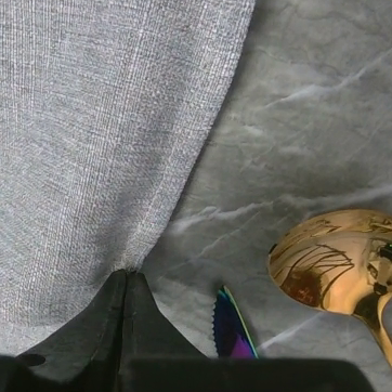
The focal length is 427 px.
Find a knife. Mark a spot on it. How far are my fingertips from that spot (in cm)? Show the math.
Where the fingertips would meet: at (127, 283), depth ≈ 14.9 cm
Knife: at (229, 335), depth ≈ 16.1 cm
Ahead = object depth − fingertip depth = 16.1 − 14.9 = 1.2 cm
Right of the fingertips ≈ 3.8 cm
Down from the fingertips ≈ 2.1 cm
Total distance = √(ahead² + right² + down²) = √(1.2² + 3.8² + 2.1²) = 4.5 cm
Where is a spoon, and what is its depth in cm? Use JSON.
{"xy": [340, 255], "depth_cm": 11.2}
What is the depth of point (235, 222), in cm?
14.3
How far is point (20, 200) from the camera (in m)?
0.156
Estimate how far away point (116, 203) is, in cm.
14.4
